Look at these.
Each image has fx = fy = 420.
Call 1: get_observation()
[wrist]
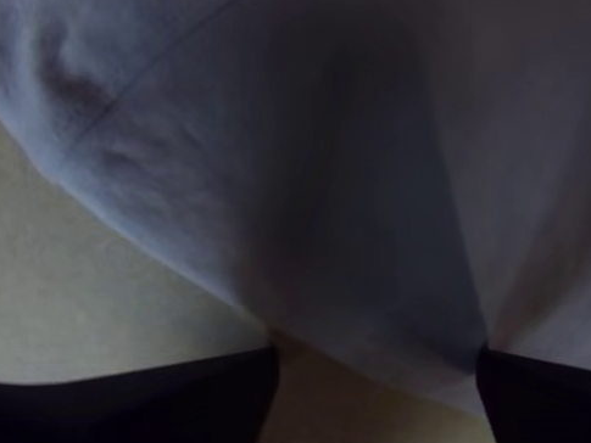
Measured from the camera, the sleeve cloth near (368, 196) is nine centimetres away.
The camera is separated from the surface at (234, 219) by ten centimetres.
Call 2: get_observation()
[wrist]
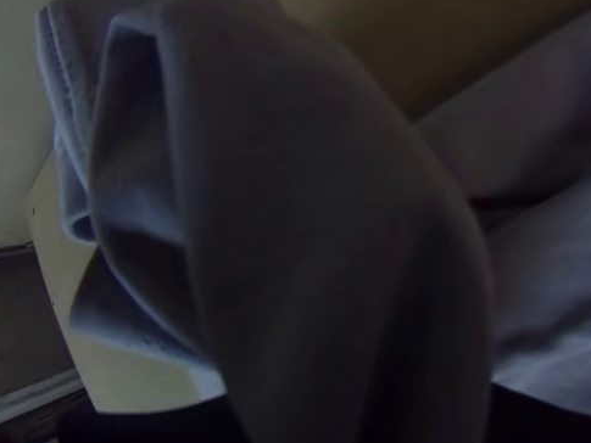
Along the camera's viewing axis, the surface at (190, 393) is thirty-two centimetres out.
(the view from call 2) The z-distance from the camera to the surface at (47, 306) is sixty-two centimetres.
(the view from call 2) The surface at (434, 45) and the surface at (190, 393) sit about thirty centimetres from each other.
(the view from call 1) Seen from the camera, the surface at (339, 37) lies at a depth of eight centimetres.
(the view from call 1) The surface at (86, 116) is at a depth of nine centimetres.
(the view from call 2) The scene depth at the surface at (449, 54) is nineteen centimetres.
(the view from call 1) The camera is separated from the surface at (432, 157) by nine centimetres.
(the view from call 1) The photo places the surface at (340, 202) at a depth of nine centimetres.
